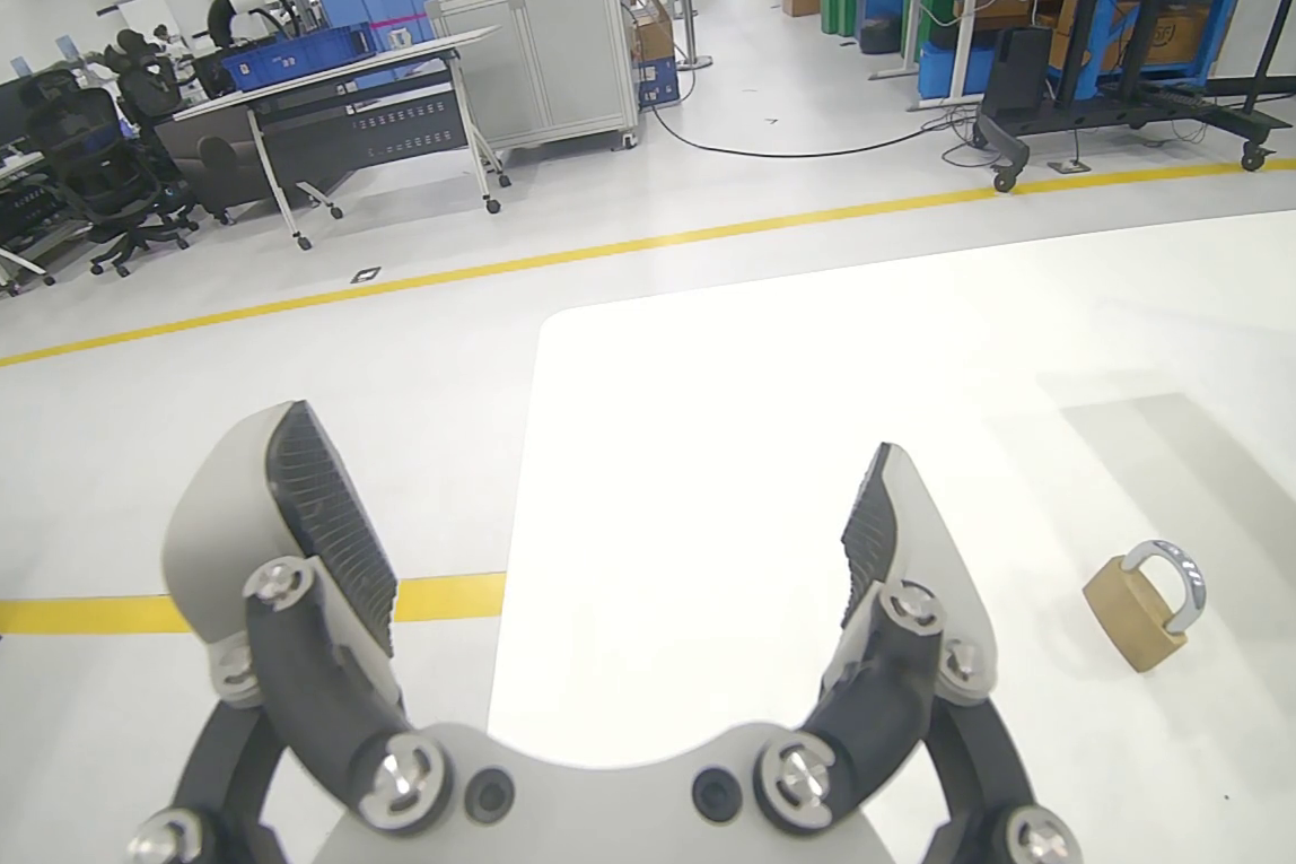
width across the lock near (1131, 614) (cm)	5.1
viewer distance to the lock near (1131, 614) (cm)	23.9
